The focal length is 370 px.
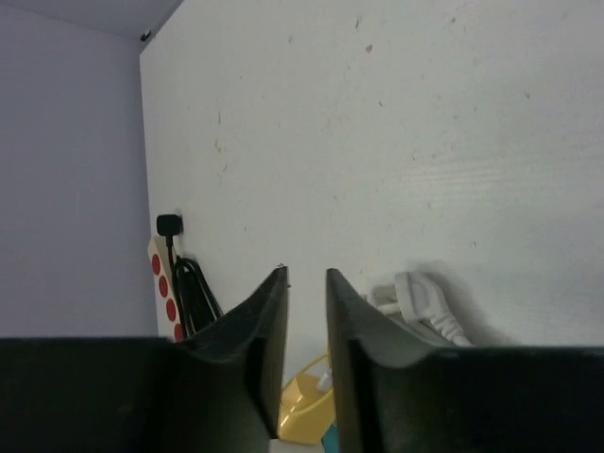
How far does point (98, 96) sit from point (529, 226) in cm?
77.1

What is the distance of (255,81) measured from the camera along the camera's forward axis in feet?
1.376

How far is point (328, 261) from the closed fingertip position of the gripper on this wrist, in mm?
198

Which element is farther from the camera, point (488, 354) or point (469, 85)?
point (469, 85)

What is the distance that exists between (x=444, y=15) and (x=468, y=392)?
0.903 feet

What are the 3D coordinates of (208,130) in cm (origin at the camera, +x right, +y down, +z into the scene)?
(-14.1, -14.2, 51.6)

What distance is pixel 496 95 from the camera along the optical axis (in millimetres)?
224

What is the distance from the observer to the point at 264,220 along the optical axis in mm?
423

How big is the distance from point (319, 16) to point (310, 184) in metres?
0.153

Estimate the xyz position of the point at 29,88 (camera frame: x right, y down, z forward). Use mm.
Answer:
(-486, -250, 637)

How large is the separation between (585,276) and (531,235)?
0.111ft

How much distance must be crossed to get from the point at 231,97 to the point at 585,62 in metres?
0.370

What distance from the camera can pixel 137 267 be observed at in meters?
0.749

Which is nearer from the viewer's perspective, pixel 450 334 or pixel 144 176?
pixel 450 334

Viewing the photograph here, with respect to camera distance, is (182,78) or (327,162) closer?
(327,162)

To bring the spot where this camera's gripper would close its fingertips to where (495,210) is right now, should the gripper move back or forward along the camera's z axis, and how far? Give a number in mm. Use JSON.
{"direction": "forward", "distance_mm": 80}

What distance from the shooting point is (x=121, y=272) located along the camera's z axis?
2.389 ft

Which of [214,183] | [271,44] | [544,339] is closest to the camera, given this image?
[544,339]

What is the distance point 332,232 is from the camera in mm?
340

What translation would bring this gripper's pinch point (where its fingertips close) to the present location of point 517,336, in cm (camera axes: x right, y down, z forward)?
(12.8, 4.5, 7.4)

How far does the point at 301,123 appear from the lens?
1.193 ft

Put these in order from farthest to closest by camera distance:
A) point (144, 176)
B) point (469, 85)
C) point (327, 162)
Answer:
point (144, 176), point (327, 162), point (469, 85)

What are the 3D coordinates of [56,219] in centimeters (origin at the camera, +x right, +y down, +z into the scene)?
(-45.5, -2.3, 65.9)

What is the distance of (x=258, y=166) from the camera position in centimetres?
42.6

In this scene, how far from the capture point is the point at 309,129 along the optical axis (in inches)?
14.00

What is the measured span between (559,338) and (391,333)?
0.178 metres

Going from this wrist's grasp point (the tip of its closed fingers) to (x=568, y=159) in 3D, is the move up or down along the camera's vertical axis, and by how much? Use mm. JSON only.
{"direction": "up", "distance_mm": 58}
